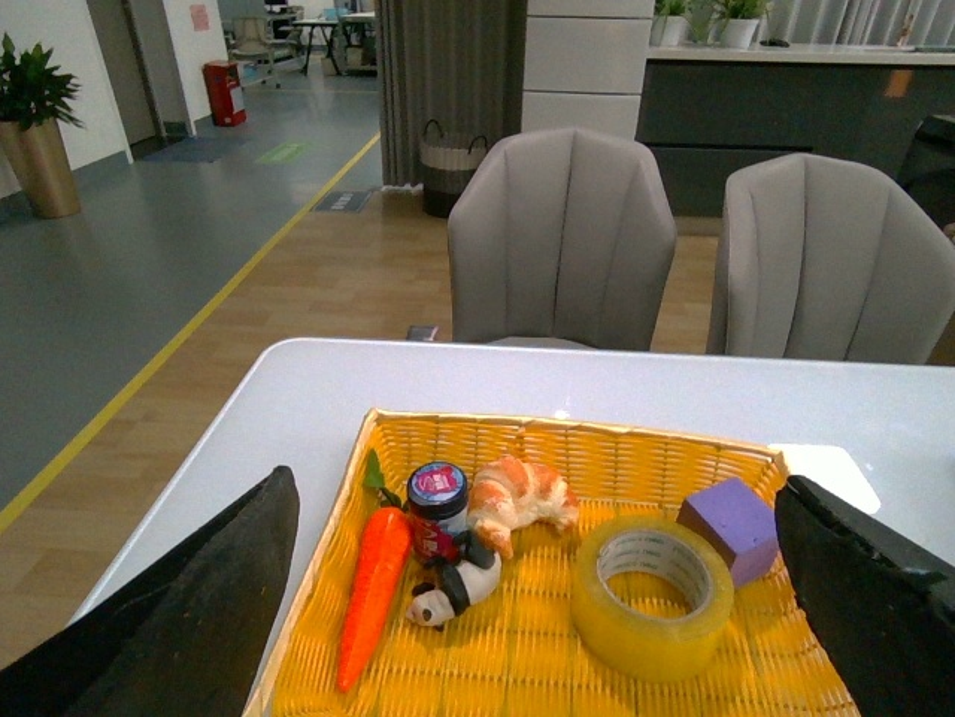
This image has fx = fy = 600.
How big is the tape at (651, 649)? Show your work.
True size ≈ 11.5 cm
Opposite edges: (617, 668), (680, 526)
Size in pixels = √((680 − 617)² + (668 − 526)²) = 155 px
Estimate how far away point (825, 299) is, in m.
0.995
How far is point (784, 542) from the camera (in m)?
0.100
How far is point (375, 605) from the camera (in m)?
0.425
